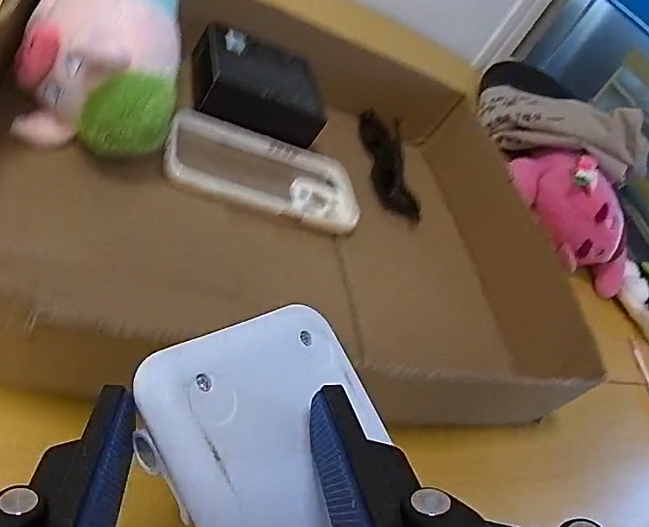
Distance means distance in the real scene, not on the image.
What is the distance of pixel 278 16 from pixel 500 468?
15.97 inches

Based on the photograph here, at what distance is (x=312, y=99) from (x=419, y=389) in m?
0.26

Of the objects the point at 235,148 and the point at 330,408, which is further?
the point at 235,148

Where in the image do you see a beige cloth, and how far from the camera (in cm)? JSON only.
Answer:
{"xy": [556, 114], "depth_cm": 71.9}

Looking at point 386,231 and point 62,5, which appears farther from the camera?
point 386,231

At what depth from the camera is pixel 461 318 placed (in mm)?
419

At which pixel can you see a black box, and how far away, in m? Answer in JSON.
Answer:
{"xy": [260, 83], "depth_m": 0.379}

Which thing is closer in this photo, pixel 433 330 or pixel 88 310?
pixel 88 310

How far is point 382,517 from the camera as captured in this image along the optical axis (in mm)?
76

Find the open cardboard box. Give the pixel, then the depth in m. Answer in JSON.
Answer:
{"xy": [401, 382], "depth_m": 0.229}

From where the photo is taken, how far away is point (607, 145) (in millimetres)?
692

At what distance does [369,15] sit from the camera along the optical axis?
3.109ft

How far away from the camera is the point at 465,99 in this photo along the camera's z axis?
545 millimetres

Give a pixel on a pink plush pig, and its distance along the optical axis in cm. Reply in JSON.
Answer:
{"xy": [99, 46], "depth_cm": 24.3}

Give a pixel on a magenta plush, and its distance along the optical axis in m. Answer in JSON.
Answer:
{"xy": [569, 202], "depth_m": 0.615}

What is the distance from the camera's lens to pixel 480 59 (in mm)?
1131

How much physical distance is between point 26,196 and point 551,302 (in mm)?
388

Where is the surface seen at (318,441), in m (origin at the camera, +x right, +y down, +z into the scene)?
(0.000, 0.038, 0.110)

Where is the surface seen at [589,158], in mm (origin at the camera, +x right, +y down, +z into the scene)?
(341, -128, 606)

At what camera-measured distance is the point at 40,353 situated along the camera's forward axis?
0.538ft

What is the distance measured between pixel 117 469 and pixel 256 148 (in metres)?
0.33

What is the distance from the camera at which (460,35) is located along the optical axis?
1080 mm

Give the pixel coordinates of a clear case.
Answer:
(262, 175)
